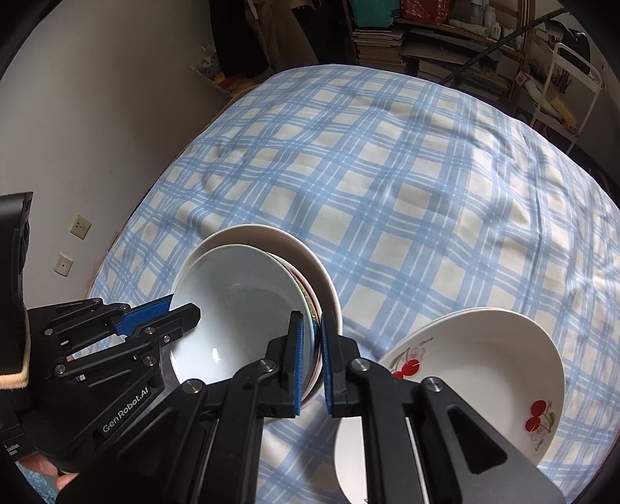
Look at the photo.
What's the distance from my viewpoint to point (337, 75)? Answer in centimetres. 32.5 centimetres
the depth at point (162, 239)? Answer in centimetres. 26.2 centimetres
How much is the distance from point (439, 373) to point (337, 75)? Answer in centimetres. 44.3 centimetres
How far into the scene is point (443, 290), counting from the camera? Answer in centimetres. 16.8 centimetres
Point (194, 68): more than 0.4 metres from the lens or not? yes
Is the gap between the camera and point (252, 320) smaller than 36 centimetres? yes
